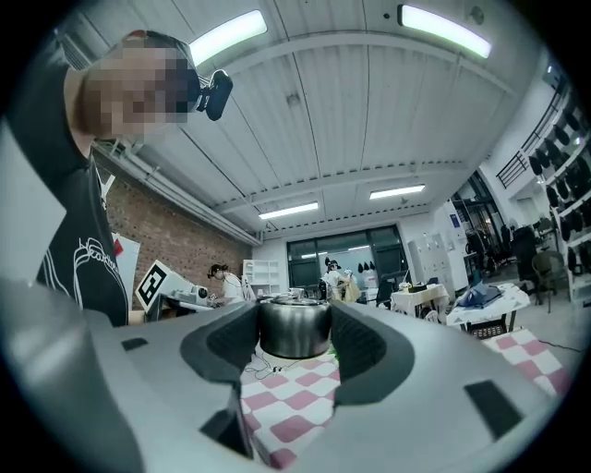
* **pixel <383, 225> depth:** 374 cm
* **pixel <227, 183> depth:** 222 cm
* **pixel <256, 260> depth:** 353 cm
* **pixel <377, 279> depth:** 321 cm
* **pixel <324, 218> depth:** 376 cm
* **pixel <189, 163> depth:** 170 cm
